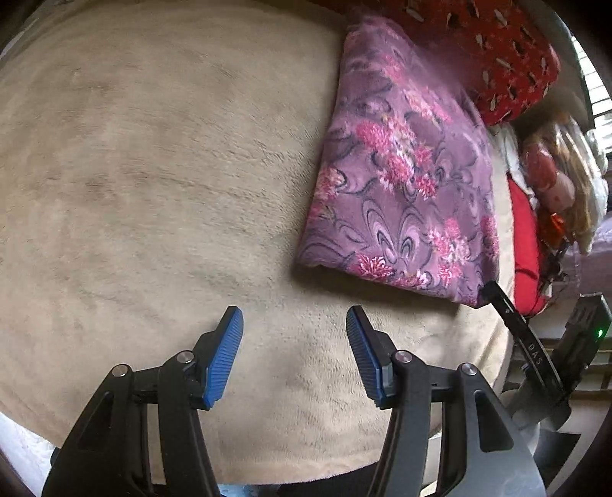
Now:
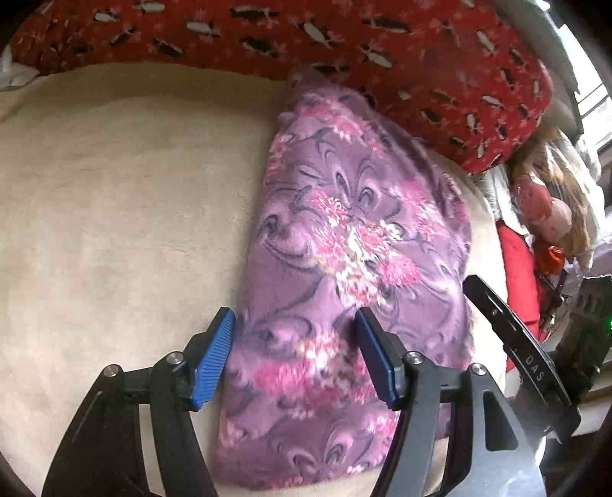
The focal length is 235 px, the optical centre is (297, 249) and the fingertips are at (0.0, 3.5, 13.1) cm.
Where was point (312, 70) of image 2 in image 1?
[365, 6]
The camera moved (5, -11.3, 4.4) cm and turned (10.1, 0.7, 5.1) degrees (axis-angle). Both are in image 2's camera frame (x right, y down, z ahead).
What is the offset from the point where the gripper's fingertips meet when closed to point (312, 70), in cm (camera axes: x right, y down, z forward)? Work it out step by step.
Match in image 1: (365, 6)
Lens distortion: too large to triangulate
Depth by eye ≈ 17.7 cm
Right of the camera ≈ 1.4 cm
Down from the camera ≈ -17.2 cm
From the fingertips = (right, down, depth) − fingertips = (1.4, -17.2, 17.7) − (0.0, 3.5, 13.1) = (1.4, -20.7, 4.6) cm
Between the fingers? no
